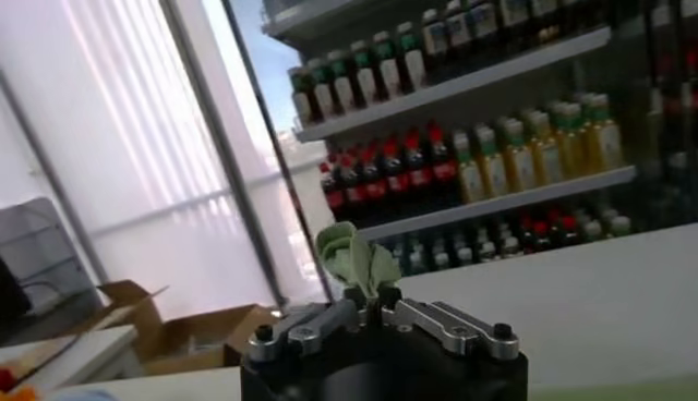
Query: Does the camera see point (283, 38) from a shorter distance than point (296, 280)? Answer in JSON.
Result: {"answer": true}
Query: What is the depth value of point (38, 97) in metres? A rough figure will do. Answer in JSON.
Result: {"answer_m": 2.1}
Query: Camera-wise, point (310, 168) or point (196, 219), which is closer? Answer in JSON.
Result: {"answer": "point (310, 168)"}
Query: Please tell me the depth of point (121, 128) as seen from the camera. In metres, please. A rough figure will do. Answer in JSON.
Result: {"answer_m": 2.1}
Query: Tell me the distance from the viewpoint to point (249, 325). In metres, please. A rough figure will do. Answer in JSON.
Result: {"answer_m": 1.9}
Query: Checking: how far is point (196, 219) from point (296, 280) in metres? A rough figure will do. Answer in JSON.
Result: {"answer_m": 0.7}
